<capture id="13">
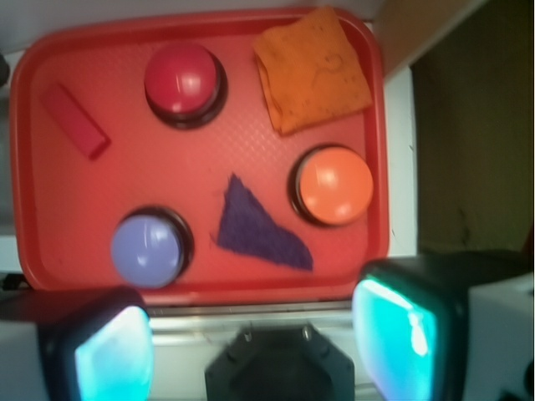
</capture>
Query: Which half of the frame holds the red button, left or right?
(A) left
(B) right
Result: (A)
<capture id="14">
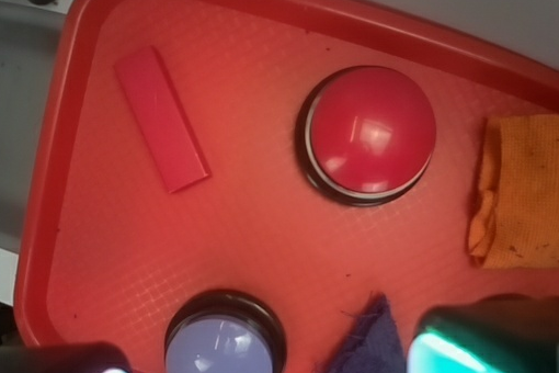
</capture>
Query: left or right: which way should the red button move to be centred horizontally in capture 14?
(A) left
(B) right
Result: (A)
